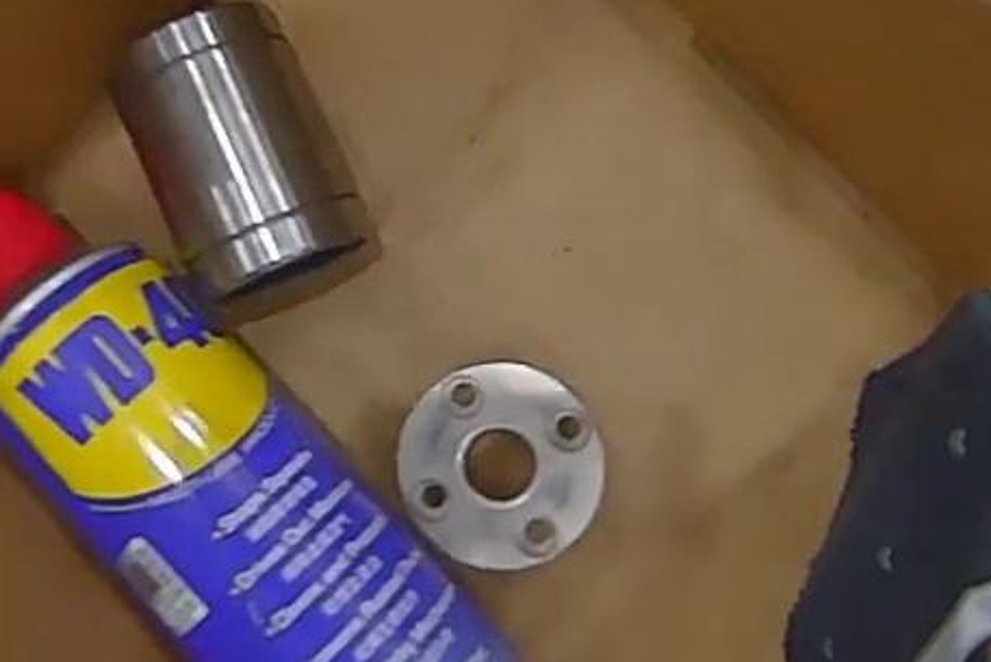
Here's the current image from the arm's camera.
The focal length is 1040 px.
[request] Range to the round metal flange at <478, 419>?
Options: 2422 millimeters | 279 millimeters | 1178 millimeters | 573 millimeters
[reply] 279 millimeters
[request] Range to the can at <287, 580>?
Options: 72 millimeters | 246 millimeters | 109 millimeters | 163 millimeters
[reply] 246 millimeters
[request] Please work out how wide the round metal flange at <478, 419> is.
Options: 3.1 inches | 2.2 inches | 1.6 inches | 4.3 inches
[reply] 2.2 inches
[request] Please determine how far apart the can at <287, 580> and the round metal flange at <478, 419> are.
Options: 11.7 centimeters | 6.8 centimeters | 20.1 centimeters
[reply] 6.8 centimeters
